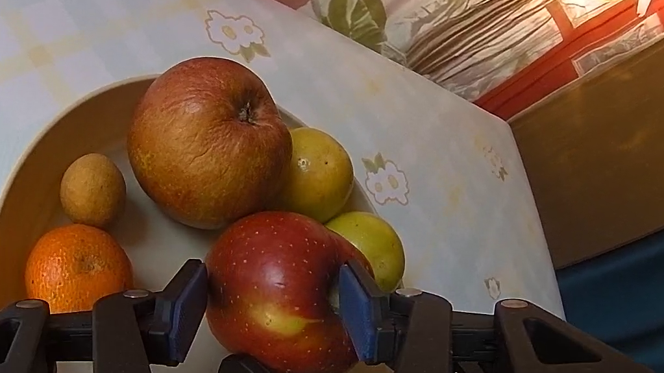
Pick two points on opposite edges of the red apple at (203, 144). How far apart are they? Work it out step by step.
Physical span ≈ 5.9 cm
Edges: (137, 178), (276, 108)
Span in the image = √((276 − 137)² + (178 − 108)²) = 156 px
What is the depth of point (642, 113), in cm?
55.0
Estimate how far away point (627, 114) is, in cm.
56.4
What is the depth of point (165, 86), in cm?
17.4
